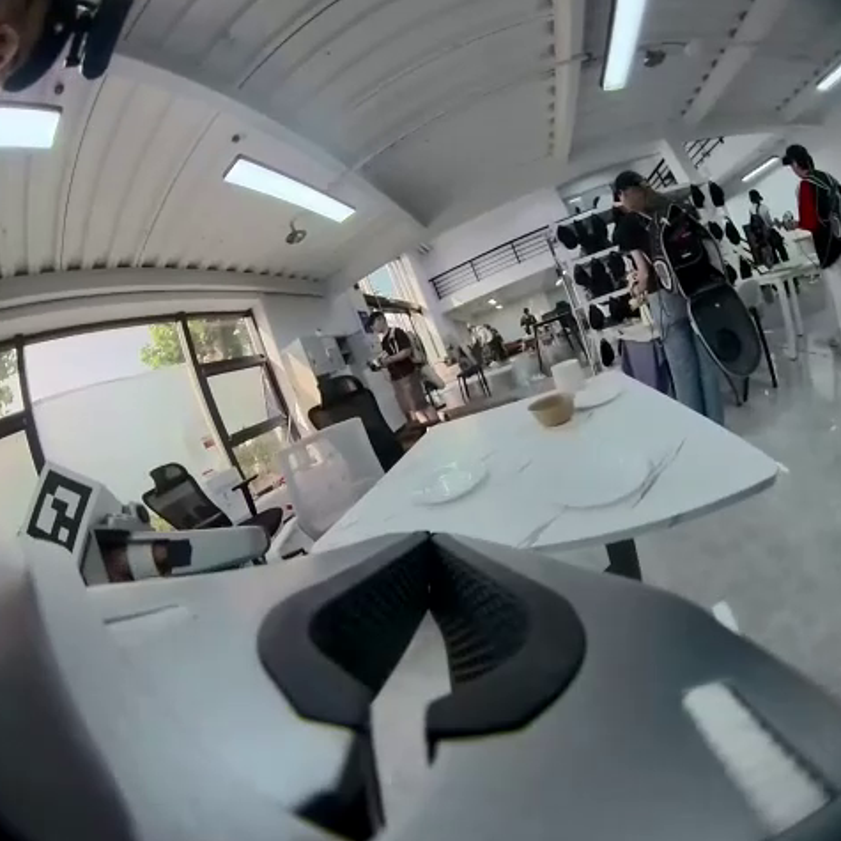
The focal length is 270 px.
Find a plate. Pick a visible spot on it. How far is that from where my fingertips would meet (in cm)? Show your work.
Where the fingertips would meet: at (416, 527), depth ≈ 10.7 cm
Plate: at (452, 480), depth ≈ 52.1 cm
Ahead = object depth - fingertip depth = 52.1 - 10.7 = 41.4 cm
Right of the fingertips ≈ 4.6 cm
Down from the fingertips ≈ 10.5 cm
Straight-line distance = √(ahead² + right² + down²) = √(41.4² + 4.6² + 10.5²) = 43.0 cm
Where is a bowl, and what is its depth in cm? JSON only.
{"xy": [551, 409], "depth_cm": 55.7}
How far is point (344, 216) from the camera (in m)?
2.082
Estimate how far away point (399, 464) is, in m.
0.760
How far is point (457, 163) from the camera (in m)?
2.280
